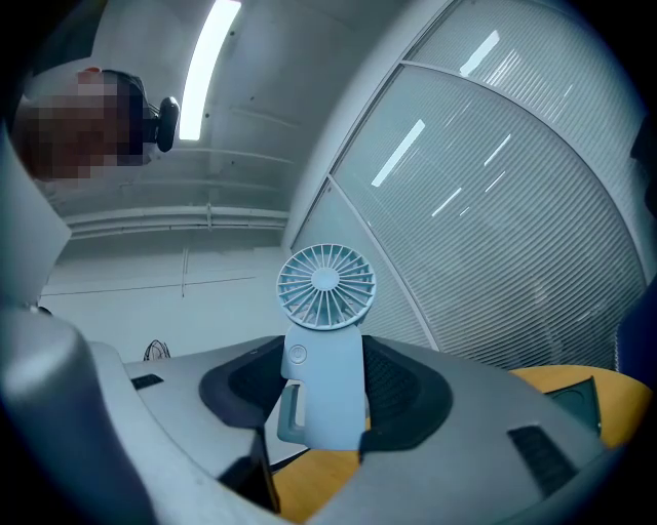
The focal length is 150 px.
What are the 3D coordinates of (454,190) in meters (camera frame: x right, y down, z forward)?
(0.604, -0.331, 0.586)

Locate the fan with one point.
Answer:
[323, 344]

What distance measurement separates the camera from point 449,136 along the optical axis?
542 millimetres

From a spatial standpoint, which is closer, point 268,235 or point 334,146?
point 334,146

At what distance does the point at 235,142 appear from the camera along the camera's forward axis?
1.589 meters

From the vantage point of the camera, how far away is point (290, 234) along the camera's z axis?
2.071m

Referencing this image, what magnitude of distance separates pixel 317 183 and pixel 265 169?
132.1 cm

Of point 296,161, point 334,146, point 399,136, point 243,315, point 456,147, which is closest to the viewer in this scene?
point 456,147

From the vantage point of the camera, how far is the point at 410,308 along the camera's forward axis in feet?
2.700

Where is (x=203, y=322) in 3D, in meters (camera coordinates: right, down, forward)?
(-1.287, 0.658, 1.287)

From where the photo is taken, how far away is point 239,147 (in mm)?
1673

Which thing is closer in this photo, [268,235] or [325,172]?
[325,172]

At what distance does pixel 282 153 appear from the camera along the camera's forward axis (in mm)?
1983

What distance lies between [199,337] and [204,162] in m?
2.262

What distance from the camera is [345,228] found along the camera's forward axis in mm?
1226

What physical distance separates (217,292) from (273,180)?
6.211ft

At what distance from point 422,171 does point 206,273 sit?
89.81 inches

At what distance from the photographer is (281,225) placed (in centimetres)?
213.4
